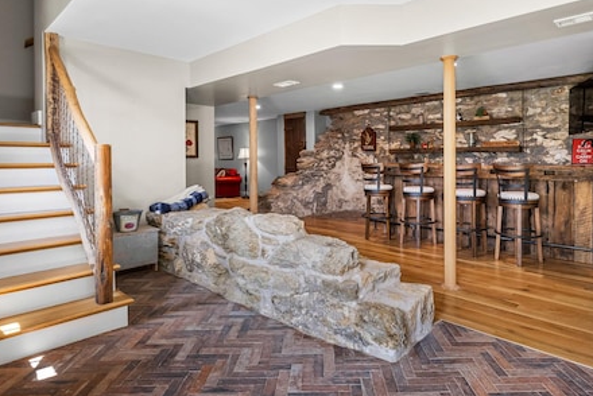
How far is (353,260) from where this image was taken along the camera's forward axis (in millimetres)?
2593

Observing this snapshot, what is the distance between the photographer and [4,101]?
16.4 ft

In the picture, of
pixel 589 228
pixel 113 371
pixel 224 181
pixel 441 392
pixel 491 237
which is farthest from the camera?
pixel 224 181

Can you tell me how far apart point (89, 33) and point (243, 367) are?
12.1 feet

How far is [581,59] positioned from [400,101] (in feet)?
11.1

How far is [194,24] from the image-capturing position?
368cm

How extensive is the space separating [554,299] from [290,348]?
2311 mm

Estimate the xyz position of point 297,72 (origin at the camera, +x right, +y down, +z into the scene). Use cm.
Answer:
(3, -147, 415)

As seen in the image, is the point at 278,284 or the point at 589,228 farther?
the point at 589,228

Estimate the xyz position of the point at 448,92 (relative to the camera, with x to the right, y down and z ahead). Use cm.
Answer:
(148, -103, 333)

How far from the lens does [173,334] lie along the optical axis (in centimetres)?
278

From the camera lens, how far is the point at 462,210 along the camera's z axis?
477 cm

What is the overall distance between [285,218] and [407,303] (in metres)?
1.21

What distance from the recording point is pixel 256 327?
9.30ft

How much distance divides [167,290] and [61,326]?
1086 millimetres

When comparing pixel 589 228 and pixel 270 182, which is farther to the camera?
pixel 270 182

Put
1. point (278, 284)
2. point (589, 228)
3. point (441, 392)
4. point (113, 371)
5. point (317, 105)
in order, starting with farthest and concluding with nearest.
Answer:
point (317, 105) > point (589, 228) > point (278, 284) > point (113, 371) > point (441, 392)

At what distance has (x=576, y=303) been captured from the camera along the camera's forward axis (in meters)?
2.89

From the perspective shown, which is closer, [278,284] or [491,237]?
[278,284]

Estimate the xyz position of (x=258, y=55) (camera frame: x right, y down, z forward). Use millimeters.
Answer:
(-400, -1577, 3987)

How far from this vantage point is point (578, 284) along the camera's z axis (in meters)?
3.30

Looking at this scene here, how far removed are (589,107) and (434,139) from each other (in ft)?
8.57

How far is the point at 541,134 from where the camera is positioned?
5.47 m
